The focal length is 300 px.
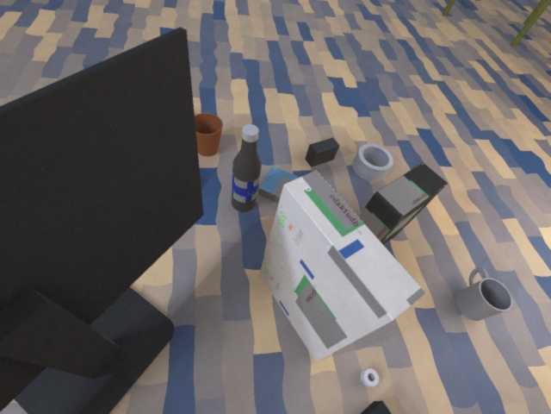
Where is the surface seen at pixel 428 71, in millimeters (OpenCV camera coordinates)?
(639, -567, 1248)

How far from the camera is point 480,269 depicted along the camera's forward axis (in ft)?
2.156

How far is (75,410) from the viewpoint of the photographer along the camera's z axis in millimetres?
460

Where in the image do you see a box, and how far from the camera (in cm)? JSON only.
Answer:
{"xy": [321, 152], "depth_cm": 80.1}

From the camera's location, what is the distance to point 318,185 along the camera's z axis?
15.49 inches

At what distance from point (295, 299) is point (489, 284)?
44.4 cm

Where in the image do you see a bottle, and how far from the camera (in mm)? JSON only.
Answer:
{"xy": [246, 171], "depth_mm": 603}

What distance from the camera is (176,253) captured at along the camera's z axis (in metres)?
0.638

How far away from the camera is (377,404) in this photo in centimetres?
50.2

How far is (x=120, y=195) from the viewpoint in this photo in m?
0.342

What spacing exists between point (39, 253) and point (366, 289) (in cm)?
33.2

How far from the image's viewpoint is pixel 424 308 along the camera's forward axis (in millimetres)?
650

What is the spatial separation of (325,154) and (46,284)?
66.9 centimetres

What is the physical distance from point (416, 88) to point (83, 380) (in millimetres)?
1318

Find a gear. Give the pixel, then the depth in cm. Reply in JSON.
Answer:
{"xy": [373, 377], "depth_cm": 55.0}

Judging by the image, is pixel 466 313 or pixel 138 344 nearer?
pixel 138 344

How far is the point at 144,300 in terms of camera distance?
0.565 meters

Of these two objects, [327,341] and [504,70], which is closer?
[327,341]

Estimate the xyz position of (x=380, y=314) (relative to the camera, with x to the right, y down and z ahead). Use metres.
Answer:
(0.113, 0.115, 0.320)

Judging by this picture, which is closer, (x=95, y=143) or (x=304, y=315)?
(x=95, y=143)
